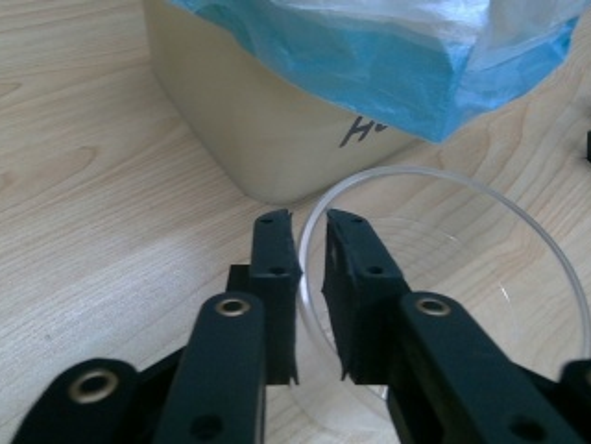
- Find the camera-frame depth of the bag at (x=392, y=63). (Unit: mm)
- about 110 millimetres
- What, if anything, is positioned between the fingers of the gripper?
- The rim of a clear, round container is positioned between the fingers, although it is not plain whether they are touching it.
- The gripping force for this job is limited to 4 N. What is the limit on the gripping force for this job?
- The gripping force is limited to 4 N.
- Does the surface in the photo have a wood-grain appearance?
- Yes, the surface has a light wood-grain appearance.
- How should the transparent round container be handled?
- It should be gripped gently by its wall and kept level, so that it does not crack or tip over.
